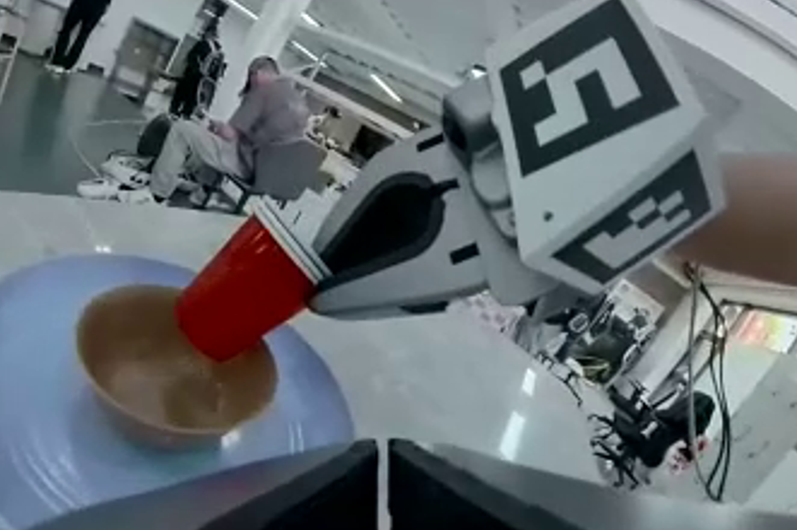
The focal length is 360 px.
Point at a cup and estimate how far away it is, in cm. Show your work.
Location: (266, 273)
Opposite edges: (211, 260), (286, 320)
Apparent span = √((286 - 211)² + (320 - 260)²) = 96 px
True span ≈ 5.4 cm
Distance = focal length × true span / apparent span = 360 × 5.4 / 96 = 20.3 cm
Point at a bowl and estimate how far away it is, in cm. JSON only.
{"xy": [169, 398], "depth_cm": 20.7}
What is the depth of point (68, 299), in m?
0.208
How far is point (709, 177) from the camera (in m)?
0.089
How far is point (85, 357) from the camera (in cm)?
16.0
